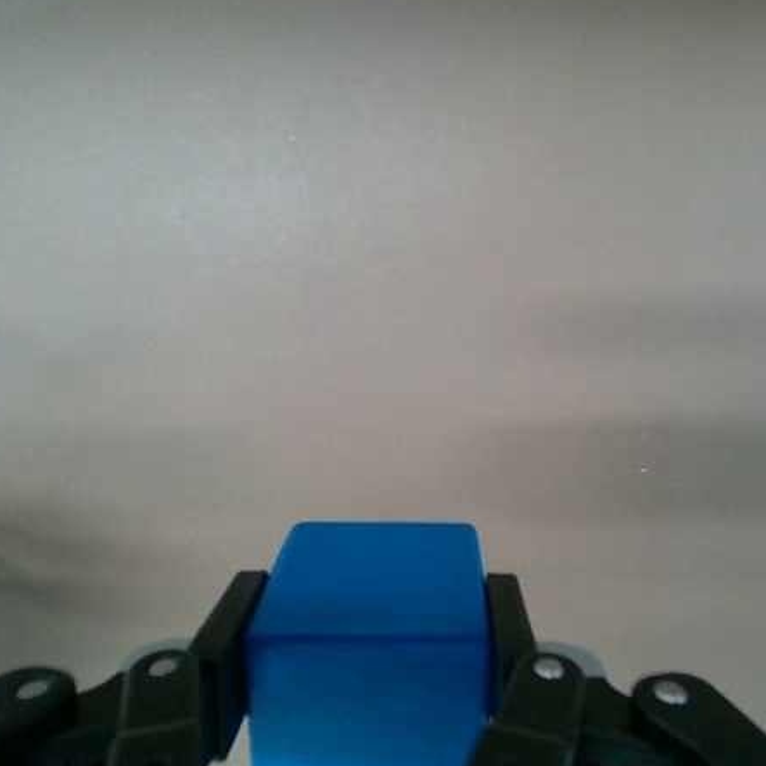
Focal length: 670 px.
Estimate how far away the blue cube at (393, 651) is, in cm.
13.2
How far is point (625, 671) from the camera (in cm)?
43.8
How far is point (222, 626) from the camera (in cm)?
13.1
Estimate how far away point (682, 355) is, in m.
0.40
